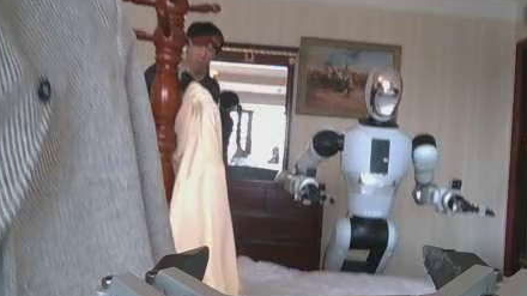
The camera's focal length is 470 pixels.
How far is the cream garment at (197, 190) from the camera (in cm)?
113.9
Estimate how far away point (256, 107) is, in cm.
364.4
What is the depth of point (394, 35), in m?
3.807
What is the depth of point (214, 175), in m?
1.130
